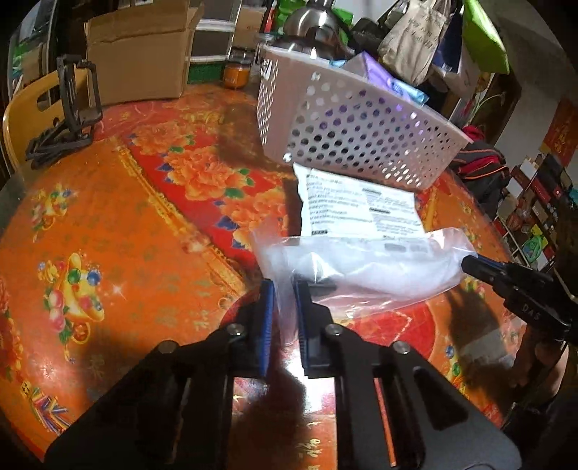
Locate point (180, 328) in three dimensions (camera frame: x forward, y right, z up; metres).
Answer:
(0.113, -0.062, -0.059)

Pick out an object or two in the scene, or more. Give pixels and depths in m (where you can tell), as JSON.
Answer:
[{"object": "red-orange floral cover", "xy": [126, 231], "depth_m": 0.143}, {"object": "steel kettle", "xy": [314, 21]}, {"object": "cardboard box", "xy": [137, 54]}, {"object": "black stand", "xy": [72, 108]}, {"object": "jar", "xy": [237, 73], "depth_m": 0.402}, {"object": "white perforated basket", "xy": [346, 141], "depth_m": 0.211}]

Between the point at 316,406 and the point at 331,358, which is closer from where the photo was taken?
the point at 331,358

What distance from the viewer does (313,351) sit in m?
0.07

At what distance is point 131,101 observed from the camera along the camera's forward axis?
1.001 ft

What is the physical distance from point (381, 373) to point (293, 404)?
68mm

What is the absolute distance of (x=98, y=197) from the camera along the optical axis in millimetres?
154

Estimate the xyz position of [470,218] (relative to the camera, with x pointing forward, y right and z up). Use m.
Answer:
(0.328, 0.375, 0.021)

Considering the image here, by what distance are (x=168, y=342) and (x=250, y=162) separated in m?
0.21

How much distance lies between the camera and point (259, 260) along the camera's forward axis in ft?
0.48

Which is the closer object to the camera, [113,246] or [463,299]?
[113,246]

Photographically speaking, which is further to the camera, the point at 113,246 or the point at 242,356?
the point at 113,246

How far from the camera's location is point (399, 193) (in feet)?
0.77

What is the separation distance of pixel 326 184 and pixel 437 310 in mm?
169

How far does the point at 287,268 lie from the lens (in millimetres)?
137

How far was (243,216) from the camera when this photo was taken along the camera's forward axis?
0.18 meters

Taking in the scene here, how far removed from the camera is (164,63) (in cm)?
27.0

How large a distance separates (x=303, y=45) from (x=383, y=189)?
1.080 feet
